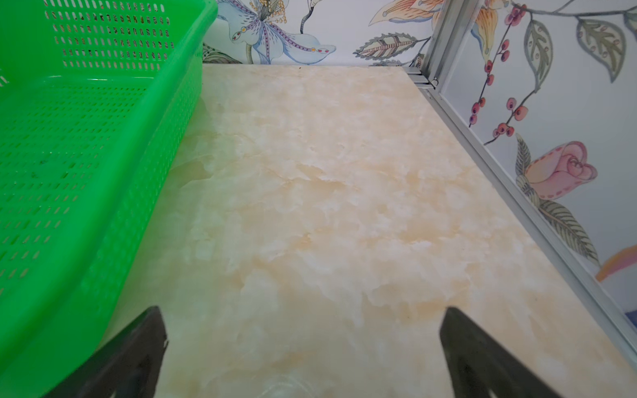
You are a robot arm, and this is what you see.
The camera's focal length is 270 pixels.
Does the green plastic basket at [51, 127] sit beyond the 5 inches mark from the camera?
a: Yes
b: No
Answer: a
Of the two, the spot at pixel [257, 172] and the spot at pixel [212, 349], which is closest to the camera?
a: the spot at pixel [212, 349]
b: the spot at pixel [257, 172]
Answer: a
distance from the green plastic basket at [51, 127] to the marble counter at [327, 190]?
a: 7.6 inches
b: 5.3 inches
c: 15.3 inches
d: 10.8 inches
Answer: d
